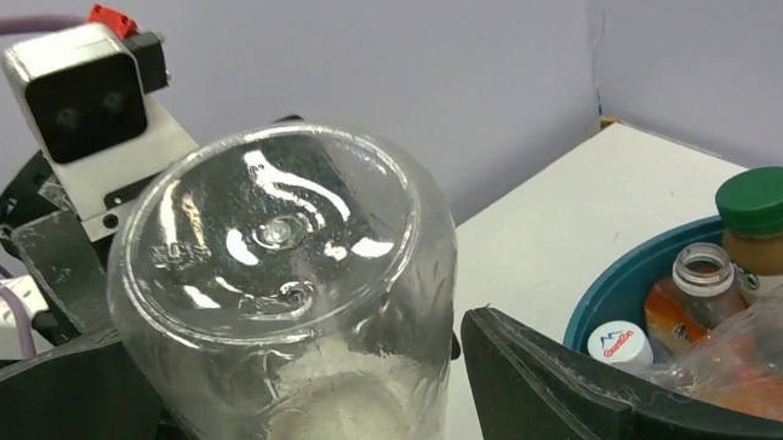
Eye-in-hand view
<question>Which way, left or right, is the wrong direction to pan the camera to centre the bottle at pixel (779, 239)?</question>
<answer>Left</answer>
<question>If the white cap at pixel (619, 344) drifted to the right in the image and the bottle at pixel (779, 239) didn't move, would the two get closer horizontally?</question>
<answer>Yes</answer>
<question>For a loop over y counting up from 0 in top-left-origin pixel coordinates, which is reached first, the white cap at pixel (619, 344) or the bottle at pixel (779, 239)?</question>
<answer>The bottle</answer>
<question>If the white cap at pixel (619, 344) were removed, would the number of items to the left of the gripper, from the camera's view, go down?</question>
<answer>No</answer>
